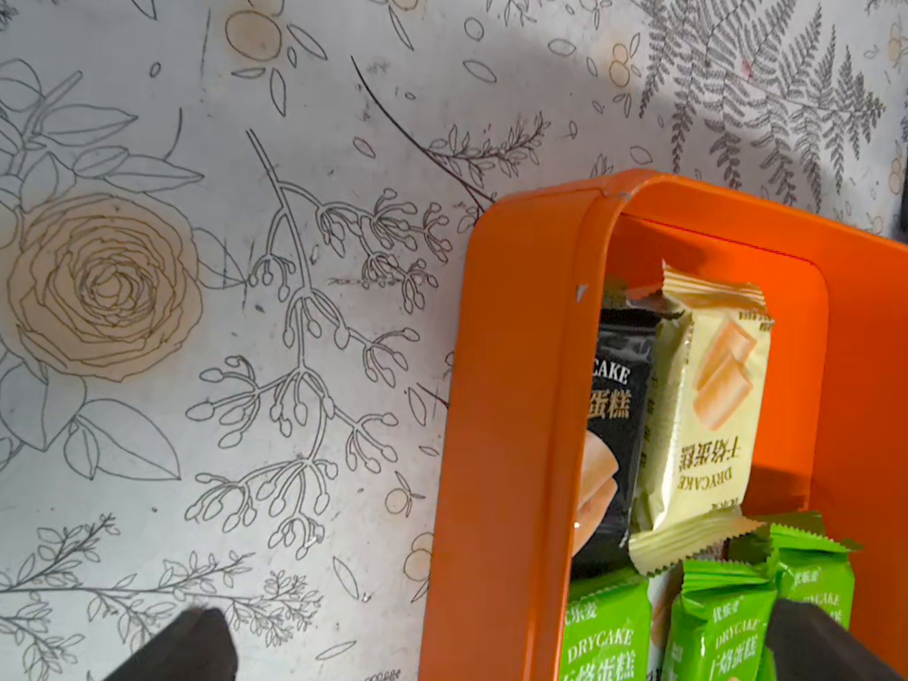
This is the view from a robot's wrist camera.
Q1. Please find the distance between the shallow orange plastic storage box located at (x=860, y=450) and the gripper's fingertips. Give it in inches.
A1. 8.9 inches.

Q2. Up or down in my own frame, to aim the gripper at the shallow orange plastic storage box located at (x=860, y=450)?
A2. Down.

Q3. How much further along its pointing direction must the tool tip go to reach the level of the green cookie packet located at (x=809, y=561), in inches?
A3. 3.7 inches.

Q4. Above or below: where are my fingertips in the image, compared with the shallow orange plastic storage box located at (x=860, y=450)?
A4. Below.

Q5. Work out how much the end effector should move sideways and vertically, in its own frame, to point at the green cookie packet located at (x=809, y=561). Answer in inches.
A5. Right 4.8 inches and down 3.7 inches.

